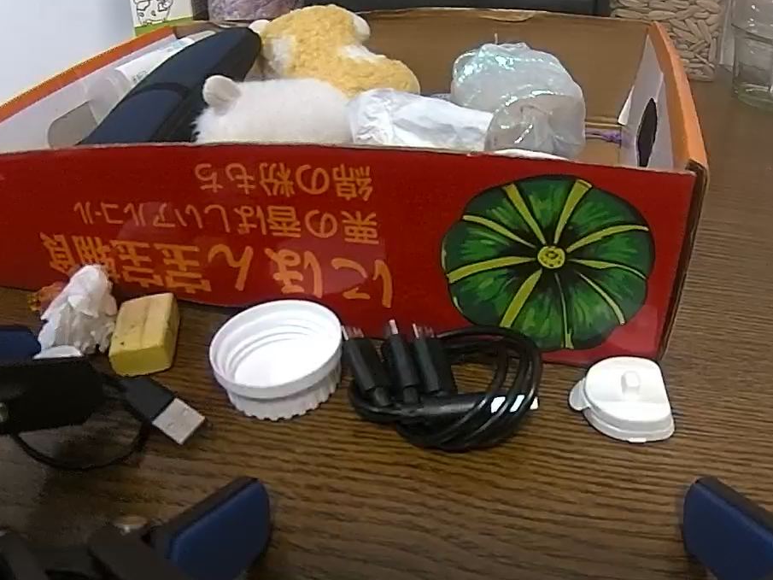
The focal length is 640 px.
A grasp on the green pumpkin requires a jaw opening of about 2.2 inches.
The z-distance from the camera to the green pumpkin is 6.8 inches.
